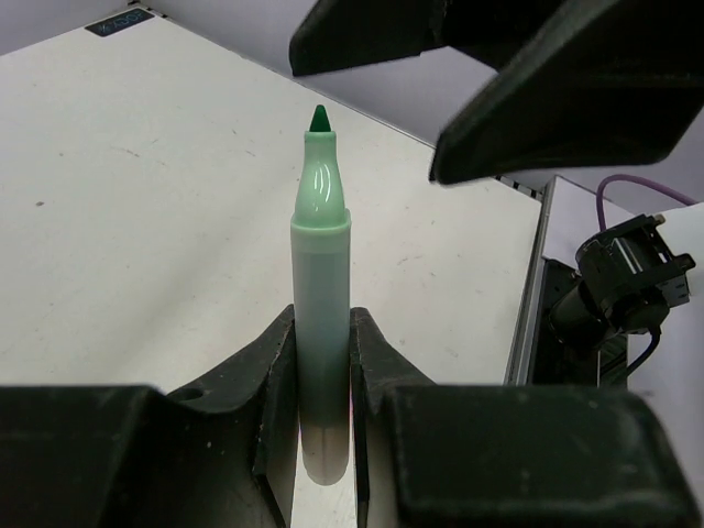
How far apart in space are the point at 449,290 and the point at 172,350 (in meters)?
0.288

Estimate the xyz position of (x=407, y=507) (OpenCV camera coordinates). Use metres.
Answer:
(0.004, 0.017, 0.030)

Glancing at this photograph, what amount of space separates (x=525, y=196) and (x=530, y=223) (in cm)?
5.7

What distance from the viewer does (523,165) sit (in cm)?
11.5

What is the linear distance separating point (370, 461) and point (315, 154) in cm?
6.7

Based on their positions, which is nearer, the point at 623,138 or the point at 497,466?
the point at 497,466

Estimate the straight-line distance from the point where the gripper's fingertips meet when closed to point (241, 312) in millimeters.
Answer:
265

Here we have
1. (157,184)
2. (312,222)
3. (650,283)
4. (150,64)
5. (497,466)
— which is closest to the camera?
(497,466)

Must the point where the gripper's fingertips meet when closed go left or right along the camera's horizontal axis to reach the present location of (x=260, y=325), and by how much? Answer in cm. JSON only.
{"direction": "left", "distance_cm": 7.1}

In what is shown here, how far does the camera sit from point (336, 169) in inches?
3.97

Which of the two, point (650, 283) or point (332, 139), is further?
point (650, 283)

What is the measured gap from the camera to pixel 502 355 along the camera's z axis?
0.442 m

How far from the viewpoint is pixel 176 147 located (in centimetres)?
50.6

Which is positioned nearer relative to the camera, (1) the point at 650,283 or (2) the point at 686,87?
(2) the point at 686,87

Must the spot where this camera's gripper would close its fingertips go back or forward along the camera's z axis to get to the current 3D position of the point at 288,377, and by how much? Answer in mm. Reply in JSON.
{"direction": "back", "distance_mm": 49}

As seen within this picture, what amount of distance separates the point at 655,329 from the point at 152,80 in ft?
2.108

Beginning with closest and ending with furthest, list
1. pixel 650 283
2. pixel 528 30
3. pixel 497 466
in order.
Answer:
pixel 497 466 < pixel 528 30 < pixel 650 283

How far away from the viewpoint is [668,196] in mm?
619

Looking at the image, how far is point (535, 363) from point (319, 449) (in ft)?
1.229

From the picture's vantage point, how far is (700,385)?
0.484m

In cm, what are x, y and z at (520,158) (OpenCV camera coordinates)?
(4.7, -2.9, 11.3)

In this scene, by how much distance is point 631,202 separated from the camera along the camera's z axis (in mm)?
645

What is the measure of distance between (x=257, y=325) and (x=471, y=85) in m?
0.462

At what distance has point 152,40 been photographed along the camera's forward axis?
2.069 feet

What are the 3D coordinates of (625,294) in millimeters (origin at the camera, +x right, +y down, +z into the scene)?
(238, 22, 362)

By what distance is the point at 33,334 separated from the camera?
34.1 cm

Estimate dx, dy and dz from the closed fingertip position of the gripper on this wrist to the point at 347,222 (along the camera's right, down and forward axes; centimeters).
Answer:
(0.6, -2.7, -4.8)
